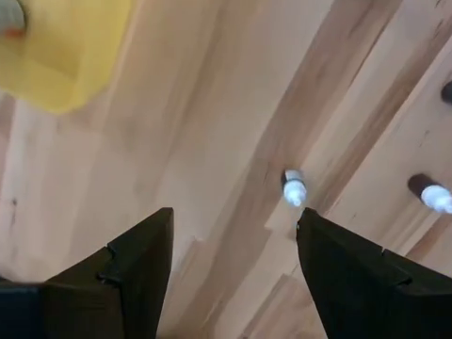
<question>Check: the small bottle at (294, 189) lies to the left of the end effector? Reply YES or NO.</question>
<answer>NO</answer>
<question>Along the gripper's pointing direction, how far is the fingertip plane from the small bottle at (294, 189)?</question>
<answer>~129 millimeters</answer>
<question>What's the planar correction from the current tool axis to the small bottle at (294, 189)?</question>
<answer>right by 55 millimeters, down by 41 millimeters</answer>
